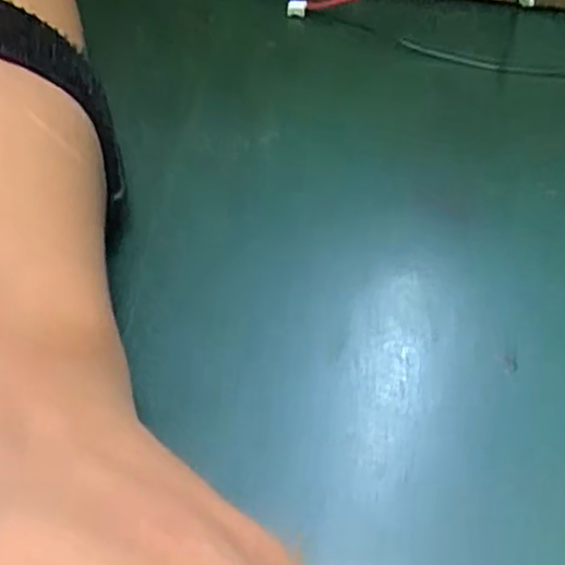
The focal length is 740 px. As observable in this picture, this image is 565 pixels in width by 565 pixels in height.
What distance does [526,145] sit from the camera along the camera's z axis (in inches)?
11.40

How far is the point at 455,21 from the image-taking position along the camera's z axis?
12.23 inches

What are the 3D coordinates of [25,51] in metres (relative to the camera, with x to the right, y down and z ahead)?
(-0.062, -0.056, 0.194)

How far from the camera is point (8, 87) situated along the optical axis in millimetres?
184

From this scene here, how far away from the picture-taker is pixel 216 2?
322mm

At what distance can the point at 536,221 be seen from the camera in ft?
0.985

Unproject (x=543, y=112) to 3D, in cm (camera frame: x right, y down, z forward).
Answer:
(10.1, -6.4, 28.6)

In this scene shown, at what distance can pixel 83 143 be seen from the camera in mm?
190

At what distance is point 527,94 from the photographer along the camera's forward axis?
28.4cm

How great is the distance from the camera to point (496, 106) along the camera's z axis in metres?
0.286

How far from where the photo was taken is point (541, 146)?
29.0cm
